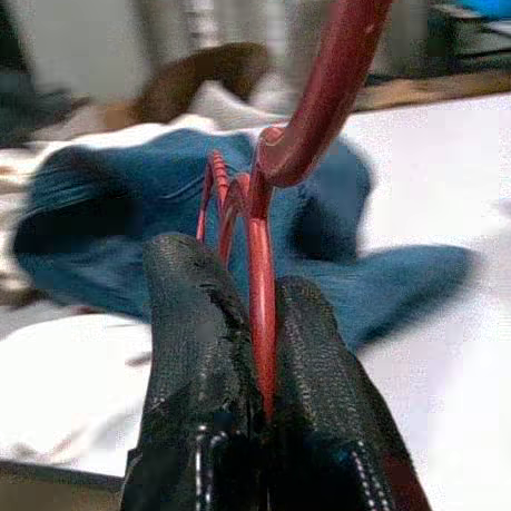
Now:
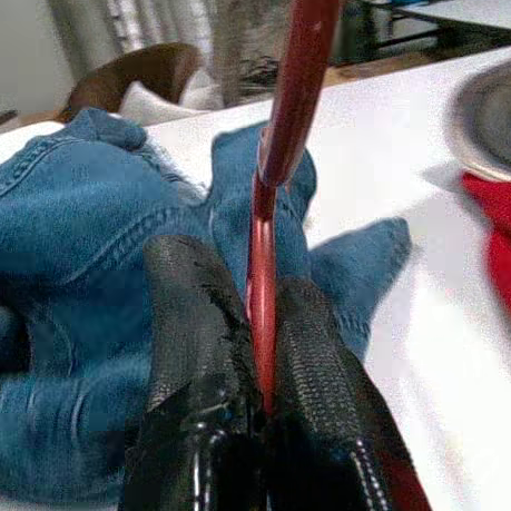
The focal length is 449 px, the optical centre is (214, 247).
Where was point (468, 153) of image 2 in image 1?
out of view
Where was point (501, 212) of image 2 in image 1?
out of view
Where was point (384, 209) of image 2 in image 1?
[462, 237]
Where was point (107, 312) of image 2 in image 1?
hidden
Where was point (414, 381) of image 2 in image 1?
[484, 391]
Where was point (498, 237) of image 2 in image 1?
out of view
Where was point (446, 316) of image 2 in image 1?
out of view
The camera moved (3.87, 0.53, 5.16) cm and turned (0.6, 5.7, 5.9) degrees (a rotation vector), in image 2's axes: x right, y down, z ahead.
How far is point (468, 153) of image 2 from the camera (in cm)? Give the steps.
Same point in image 1: out of view, so can't triangulate
Estimated depth ≈ 33.3 cm
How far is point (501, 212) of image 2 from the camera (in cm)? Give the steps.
Same point in image 1: out of view, so can't triangulate
Estimated depth ≈ 27.7 cm
